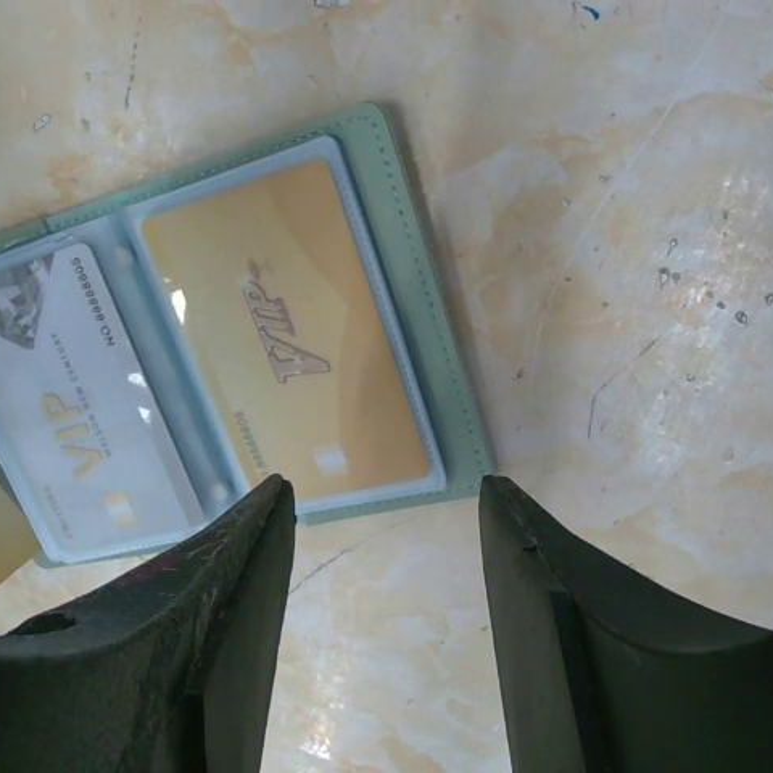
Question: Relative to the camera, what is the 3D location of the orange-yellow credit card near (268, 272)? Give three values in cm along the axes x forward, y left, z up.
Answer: (18.6, 3.7, 3.1)

